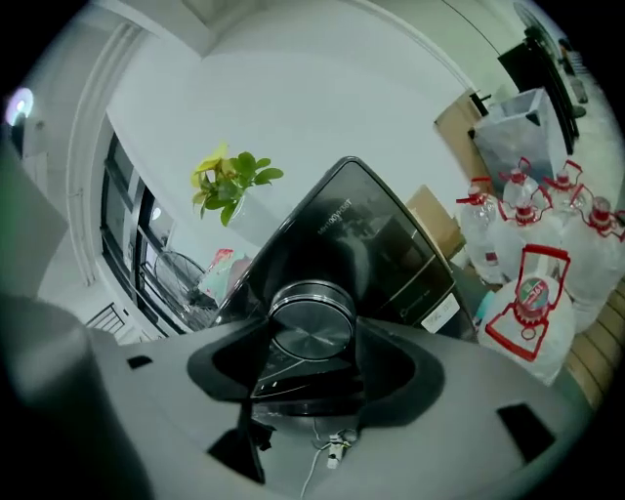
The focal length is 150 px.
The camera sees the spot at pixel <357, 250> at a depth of 9.6 centimetres.
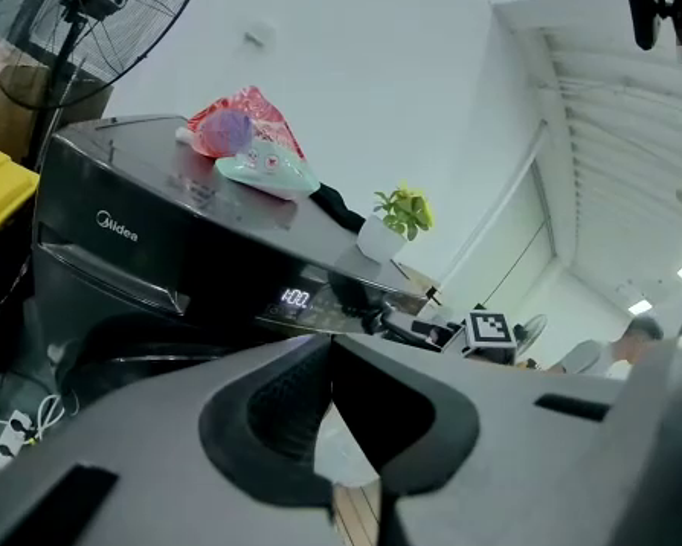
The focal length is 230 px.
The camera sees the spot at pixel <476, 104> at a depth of 104.2 centimetres.
